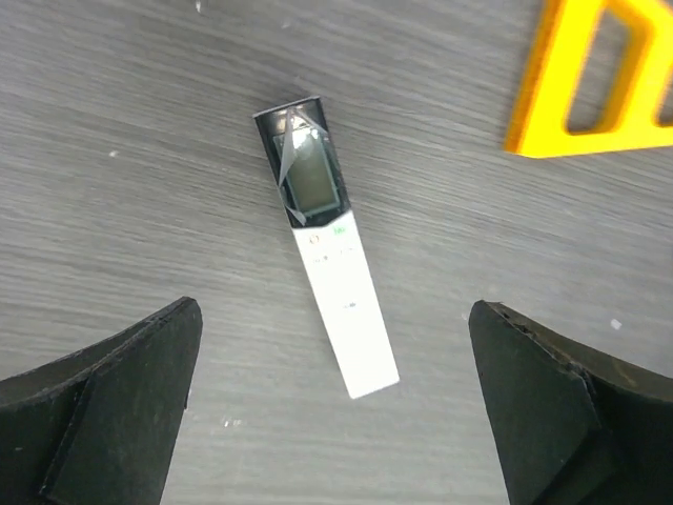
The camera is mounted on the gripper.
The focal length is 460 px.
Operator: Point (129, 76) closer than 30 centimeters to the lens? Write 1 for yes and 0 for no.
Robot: 1
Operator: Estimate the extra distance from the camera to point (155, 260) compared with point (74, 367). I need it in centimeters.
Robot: Roughly 13 centimeters
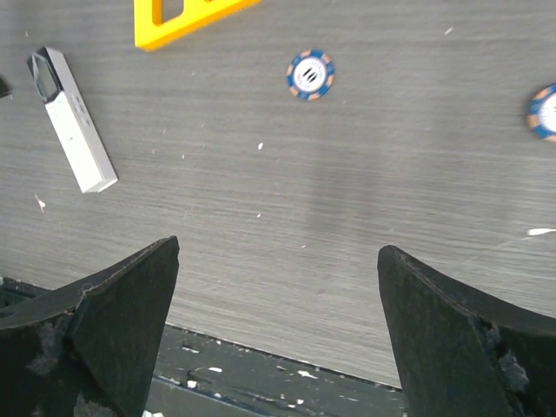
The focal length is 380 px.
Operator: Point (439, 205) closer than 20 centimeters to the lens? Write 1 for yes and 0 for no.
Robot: 0
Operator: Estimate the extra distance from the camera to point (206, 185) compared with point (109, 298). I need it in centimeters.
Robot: Roughly 27 centimeters
